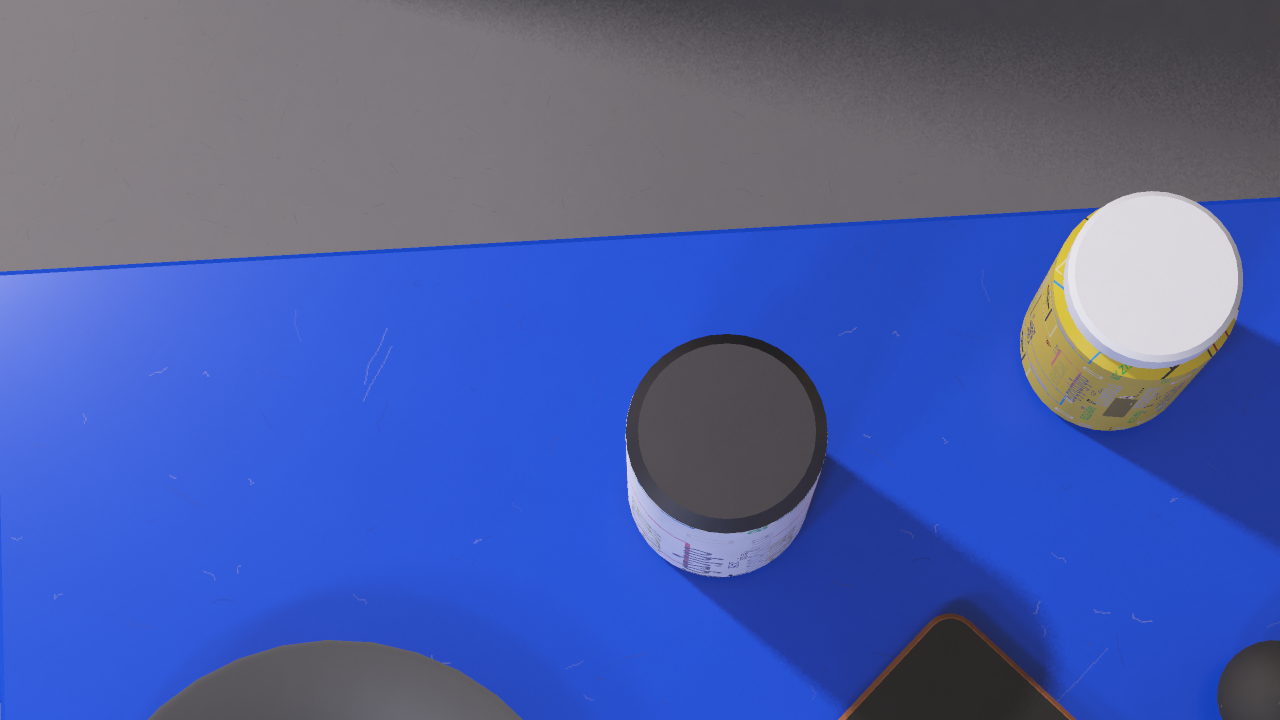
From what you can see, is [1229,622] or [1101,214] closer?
[1101,214]

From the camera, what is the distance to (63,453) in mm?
1173

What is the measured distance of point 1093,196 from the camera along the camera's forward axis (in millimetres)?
1847

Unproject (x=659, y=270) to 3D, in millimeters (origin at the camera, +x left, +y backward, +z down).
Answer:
(-7, -1186, -33)

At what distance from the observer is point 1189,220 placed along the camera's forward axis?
3.482 feet

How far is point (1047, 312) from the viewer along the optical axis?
1.10 metres

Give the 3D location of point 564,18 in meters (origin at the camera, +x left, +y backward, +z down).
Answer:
(0.044, -1.868, -0.198)

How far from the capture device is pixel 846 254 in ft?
3.89

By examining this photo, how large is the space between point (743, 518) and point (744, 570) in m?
0.11

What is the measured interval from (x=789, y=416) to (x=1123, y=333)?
11.2 cm

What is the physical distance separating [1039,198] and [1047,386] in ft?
2.34

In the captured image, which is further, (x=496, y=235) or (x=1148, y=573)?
(x=496, y=235)

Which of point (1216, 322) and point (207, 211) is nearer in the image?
point (1216, 322)

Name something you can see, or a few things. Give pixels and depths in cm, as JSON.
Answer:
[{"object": "can", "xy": [723, 453], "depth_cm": 104.9}]

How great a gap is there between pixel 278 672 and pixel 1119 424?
1.024 feet

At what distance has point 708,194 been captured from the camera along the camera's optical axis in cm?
184.8

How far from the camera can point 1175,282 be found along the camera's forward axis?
105.7 centimetres

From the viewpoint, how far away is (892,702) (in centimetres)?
114.7
